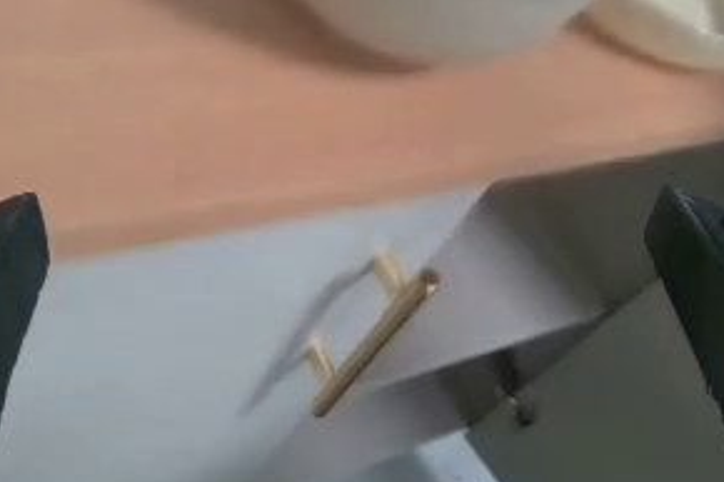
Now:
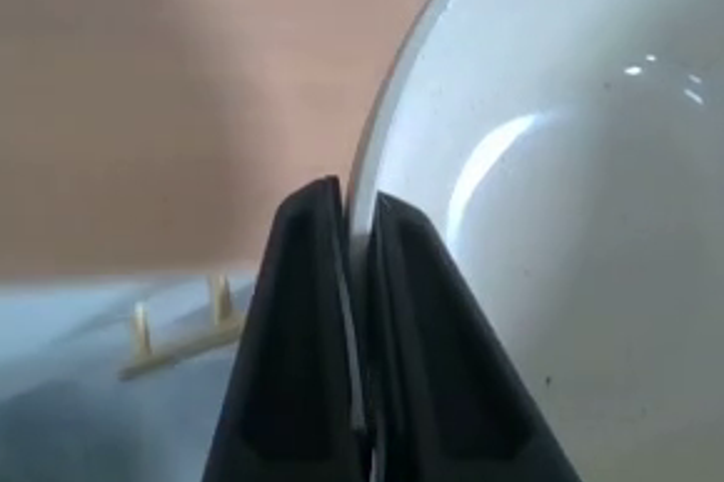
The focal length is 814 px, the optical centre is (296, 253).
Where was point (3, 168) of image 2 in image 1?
[214, 122]
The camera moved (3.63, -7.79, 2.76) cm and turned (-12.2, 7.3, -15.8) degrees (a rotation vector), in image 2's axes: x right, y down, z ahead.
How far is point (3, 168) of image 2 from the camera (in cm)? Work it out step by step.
In image 1: (214, 122)
Lens distortion: small
Corrected for the turn = (214, 122) rotated by (12.2, -7.3, 15.8) degrees = (167, -102)
Parallax in y = -102 − 168 = -270 px
Pixels from centre = -102 − 253 = -355 px
Depth = (focal length × move down − pixels from centre × move ahead) / parallax = (814 × (-7.79) − (-355) × 2.76) / (-270) = (-6341.06 − (-979.8)) / (-270) = -5361.26 / (-270) = 19.9 cm
